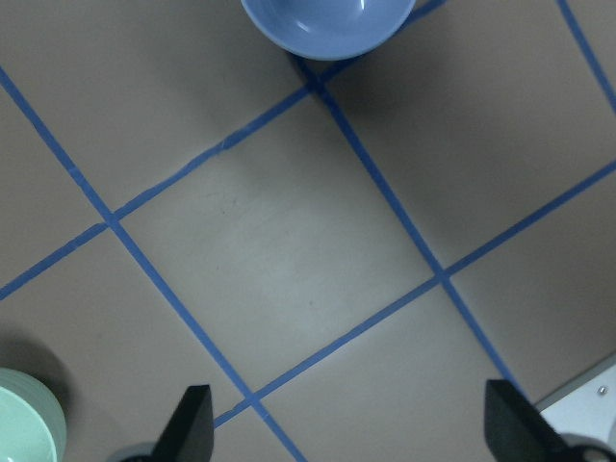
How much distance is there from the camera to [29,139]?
1.277 feet

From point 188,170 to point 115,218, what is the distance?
8.0 centimetres

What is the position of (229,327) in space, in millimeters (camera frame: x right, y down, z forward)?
(-80, 95, 432)

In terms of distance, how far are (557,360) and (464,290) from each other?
13.4cm

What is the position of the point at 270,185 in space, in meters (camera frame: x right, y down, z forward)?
(-0.038, -0.042, 0.415)

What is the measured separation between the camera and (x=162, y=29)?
0.386m

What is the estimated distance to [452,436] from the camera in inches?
18.53

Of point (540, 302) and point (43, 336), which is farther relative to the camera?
point (540, 302)

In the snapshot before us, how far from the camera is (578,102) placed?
1.410ft

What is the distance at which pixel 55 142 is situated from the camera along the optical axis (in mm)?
392

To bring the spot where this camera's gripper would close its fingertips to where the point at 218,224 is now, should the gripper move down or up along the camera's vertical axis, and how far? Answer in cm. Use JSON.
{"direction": "up", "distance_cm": 6.4}

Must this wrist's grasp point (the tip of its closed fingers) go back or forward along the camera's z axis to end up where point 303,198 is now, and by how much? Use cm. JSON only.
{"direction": "forward", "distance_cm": 25.9}

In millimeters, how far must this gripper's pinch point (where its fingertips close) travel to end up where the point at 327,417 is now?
326

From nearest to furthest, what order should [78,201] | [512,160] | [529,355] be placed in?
[78,201] < [512,160] < [529,355]

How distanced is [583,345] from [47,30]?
1.962 ft

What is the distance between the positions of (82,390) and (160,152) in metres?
0.243

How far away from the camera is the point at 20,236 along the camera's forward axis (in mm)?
402

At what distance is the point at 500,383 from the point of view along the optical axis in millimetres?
139

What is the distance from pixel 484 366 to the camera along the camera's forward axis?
46.3 centimetres

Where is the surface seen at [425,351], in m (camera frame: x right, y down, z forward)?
(0.116, 0.124, 0.455)

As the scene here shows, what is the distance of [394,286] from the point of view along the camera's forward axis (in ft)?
1.447

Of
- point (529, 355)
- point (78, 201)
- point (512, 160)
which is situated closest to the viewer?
point (78, 201)

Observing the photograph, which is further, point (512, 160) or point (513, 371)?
point (513, 371)

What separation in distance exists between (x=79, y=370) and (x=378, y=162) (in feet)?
1.145

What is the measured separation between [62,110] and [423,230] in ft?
1.137

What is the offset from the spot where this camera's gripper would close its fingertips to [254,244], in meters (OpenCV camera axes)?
(-0.067, -0.044, 0.262)

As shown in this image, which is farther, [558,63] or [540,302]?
[540,302]
